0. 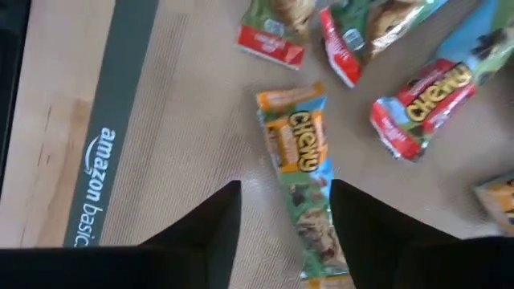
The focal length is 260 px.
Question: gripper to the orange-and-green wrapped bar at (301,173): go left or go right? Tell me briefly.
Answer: Going by the photo, right.

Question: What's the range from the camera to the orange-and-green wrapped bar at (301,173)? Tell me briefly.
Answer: Roughly 150 millimeters.

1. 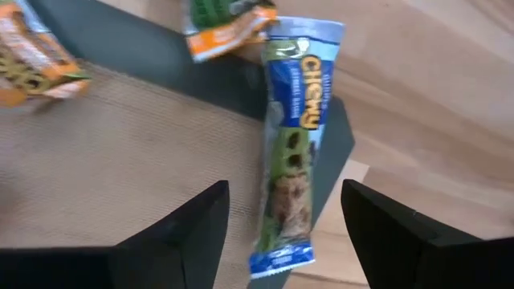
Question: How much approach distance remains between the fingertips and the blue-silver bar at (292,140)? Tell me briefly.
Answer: 23 millimeters or so.

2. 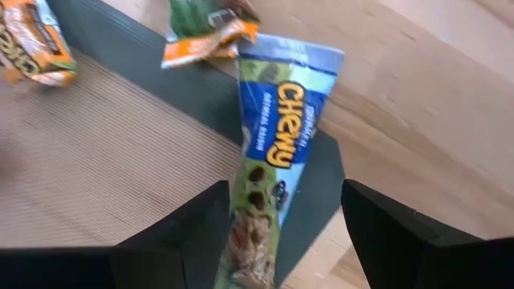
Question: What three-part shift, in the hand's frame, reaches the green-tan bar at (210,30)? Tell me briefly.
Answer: Head 29 millimeters left, 62 millimeters up and 12 millimeters forward.

